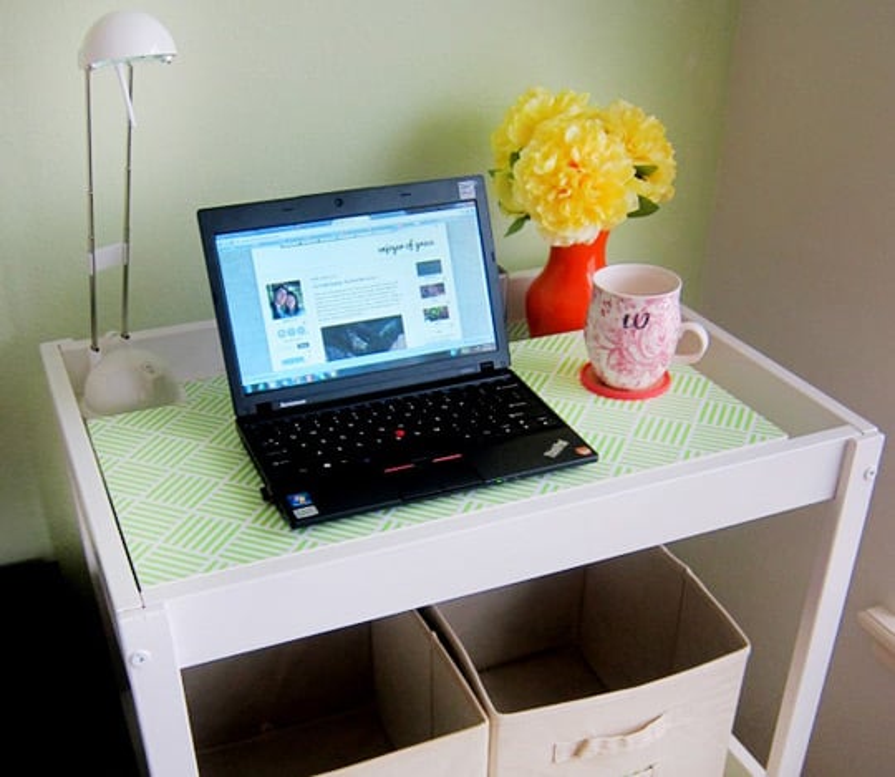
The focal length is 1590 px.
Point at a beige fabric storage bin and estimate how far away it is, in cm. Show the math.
Location: (338, 706)
Opposite edges: (189, 709), (478, 706)
Size in pixels = sqrt((478 - 189)**2 + (709 - 706)**2) = 289 px
True size ~ 29.6 cm
Depth = focal length * true size / size in pixels = 1590 * 29.6 / 289 = 162.9 cm
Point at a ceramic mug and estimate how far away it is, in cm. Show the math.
Location: (638, 327)
Opposite edges: (630, 264), (647, 388)
Size in pixels = sqrt((647 - 630)**2 + (388 - 264)**2) = 125 px
True size ~ 10.9 cm
Depth = focal length * true size / size in pixels = 1590 * 10.9 / 125 = 138.6 cm
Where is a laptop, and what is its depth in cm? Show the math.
Location: (373, 348)
Opposite edges: (251, 202), (486, 481)
Size in pixels = sqrt((486 - 251)**2 + (481 - 202)**2) = 365 px
True size ~ 31.2 cm
Depth = focal length * true size / size in pixels = 1590 * 31.2 / 365 = 135.9 cm
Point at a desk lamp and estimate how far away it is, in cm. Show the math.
Location: (118, 353)
Opposite edges: (121, 12), (121, 410)
Size in pixels = 410 - 12 = 398 px
True size ~ 35.0 cm
Depth = focal length * true size / size in pixels = 1590 * 35.0 / 398 = 139.8 cm
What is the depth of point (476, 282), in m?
1.41
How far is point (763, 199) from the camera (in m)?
1.70
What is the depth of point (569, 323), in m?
1.54
